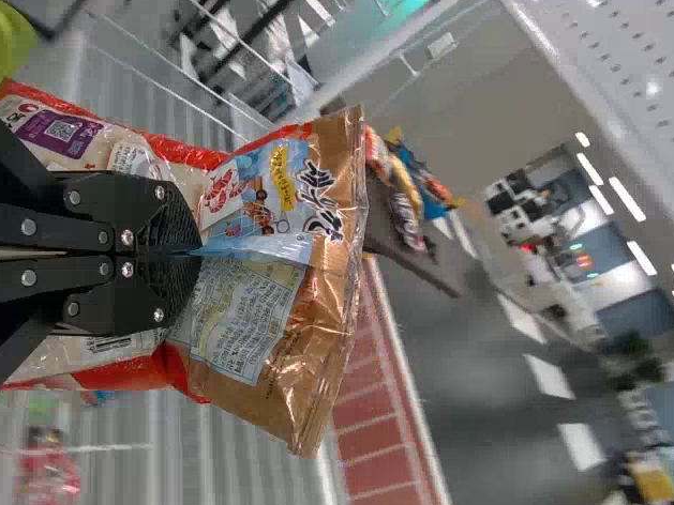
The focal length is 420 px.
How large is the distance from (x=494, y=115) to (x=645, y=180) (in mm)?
1968

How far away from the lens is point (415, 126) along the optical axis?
2099mm

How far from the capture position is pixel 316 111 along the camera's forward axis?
22.56 inches

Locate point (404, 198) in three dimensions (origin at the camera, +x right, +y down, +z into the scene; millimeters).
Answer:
(238, -192, 1491)

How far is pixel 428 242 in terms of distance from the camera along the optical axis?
5.473 feet

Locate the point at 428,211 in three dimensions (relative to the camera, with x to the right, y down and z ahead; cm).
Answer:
(38.7, -17.6, 179.4)

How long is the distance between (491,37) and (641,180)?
1778mm

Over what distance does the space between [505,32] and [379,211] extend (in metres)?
1.05

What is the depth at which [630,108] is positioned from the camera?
1.030ft

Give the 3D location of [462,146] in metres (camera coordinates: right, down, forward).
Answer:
(0.658, -0.563, 2.208)

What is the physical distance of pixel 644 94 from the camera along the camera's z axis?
311 mm

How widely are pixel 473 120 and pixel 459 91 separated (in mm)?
194

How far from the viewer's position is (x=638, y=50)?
32.3 centimetres

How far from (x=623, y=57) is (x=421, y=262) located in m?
1.20

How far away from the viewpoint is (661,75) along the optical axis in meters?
0.31

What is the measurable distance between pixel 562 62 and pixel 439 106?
1758mm

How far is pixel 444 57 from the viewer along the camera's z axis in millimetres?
1821

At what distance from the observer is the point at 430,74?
6.226 ft
